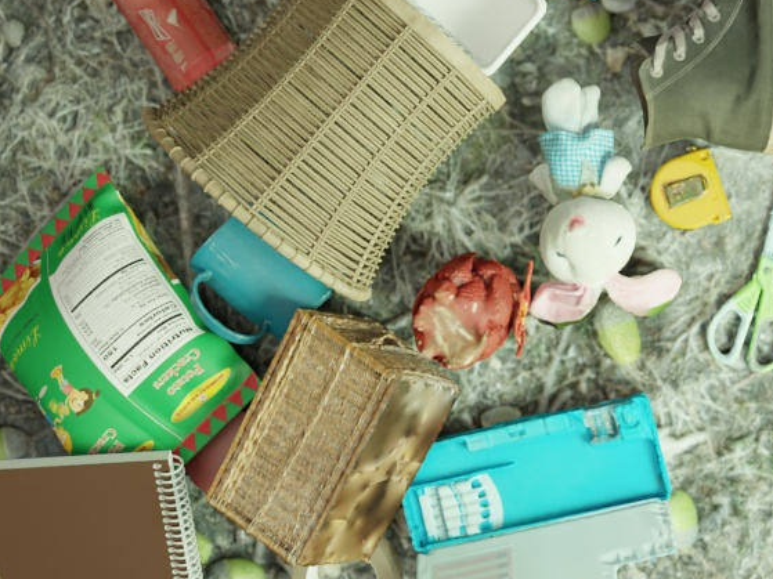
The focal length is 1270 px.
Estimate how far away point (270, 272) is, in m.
1.038
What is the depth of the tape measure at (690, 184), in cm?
104.0
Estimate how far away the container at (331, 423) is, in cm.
105.3
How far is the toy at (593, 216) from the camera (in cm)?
102.0
